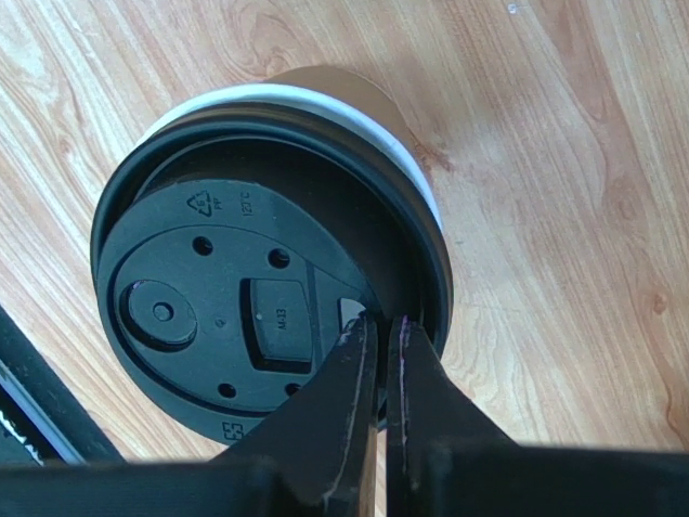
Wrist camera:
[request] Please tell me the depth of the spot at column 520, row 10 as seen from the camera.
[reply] 0.236 metres
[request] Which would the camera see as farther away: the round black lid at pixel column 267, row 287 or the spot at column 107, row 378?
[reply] The spot at column 107, row 378
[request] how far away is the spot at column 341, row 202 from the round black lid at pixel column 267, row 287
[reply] 0.025 metres
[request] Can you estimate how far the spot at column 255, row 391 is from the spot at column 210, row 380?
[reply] 0.011 metres
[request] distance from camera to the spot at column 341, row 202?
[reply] 0.145 metres
